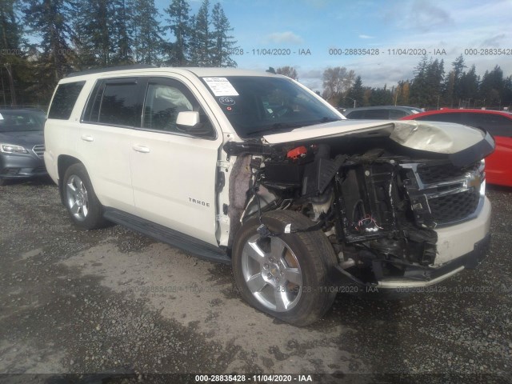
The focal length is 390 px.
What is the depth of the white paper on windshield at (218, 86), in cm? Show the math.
Endpoints: (202, 78), (239, 95)
Real span ≈ 37.9 cm
Span in the image = √((239 - 202)² + (95 - 78)²) = 41 px
Distance from the camera = focal length · real span / span in the image = 390 · 37.9 / 41 = 360.5 cm
